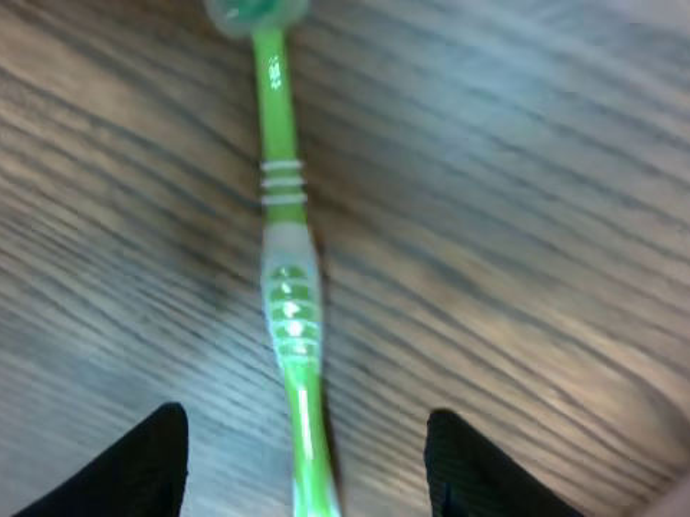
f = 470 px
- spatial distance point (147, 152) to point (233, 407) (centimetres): 7.0
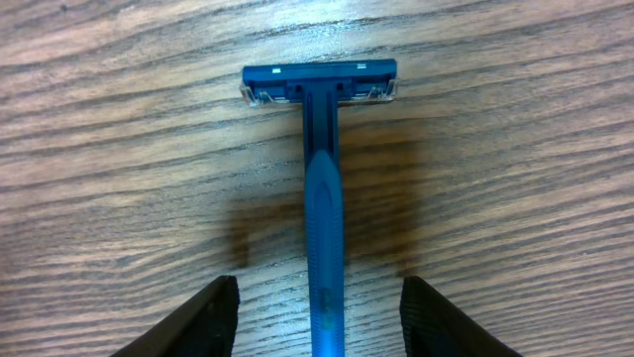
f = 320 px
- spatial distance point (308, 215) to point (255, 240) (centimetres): 3.1
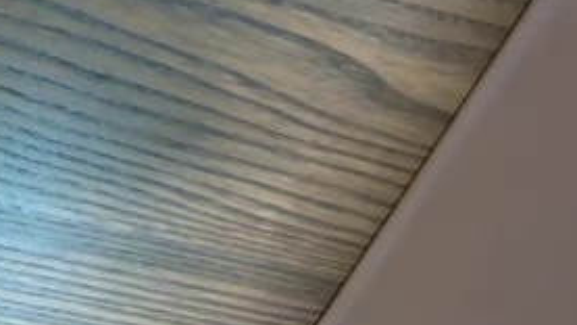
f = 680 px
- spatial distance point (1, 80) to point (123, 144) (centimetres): 3.5
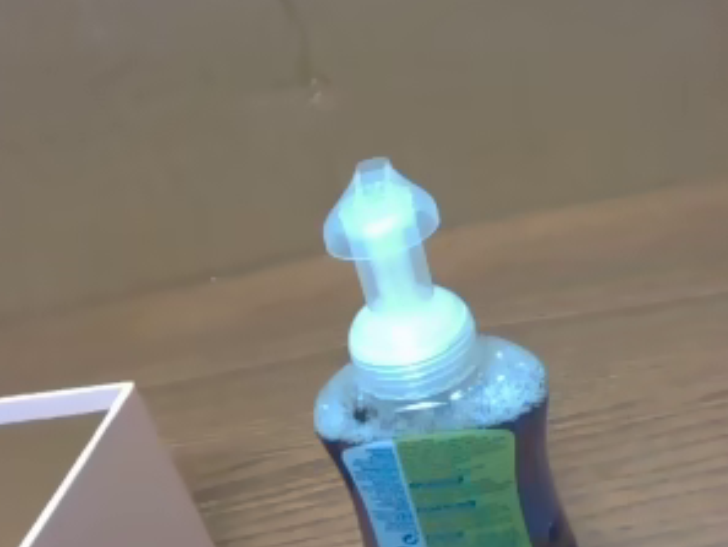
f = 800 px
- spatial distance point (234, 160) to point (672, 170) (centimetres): 32.7
